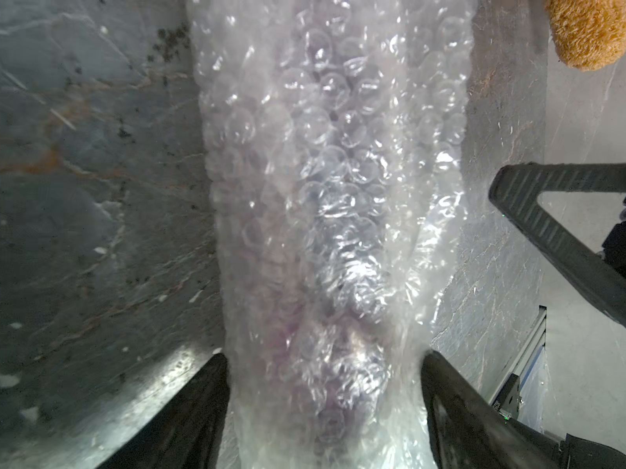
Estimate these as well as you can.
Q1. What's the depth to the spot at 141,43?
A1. Roughly 3.6 inches from the viewpoint.

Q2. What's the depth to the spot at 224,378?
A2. Roughly 3.7 inches from the viewpoint.

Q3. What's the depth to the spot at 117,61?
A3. Roughly 3.5 inches from the viewpoint.

